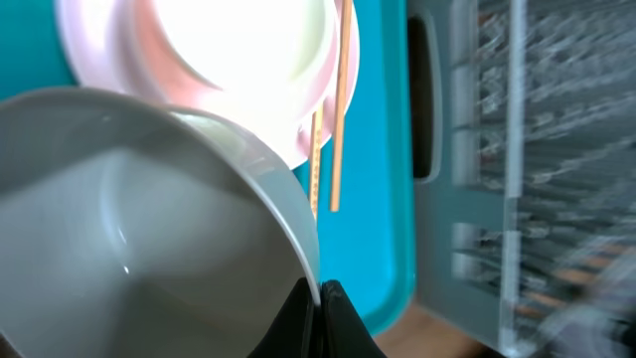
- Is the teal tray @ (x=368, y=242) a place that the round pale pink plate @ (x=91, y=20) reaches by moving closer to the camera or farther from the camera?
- farther
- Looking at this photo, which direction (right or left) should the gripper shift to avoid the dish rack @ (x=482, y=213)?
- left
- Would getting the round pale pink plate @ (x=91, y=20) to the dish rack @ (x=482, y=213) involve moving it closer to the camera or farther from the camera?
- farther
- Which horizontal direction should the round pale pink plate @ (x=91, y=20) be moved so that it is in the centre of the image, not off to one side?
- right
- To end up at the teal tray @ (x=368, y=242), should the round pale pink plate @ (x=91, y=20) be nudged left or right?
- right
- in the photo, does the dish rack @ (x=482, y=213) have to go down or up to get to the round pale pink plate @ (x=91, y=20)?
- up
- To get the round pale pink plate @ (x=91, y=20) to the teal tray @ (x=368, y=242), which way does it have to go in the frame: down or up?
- down
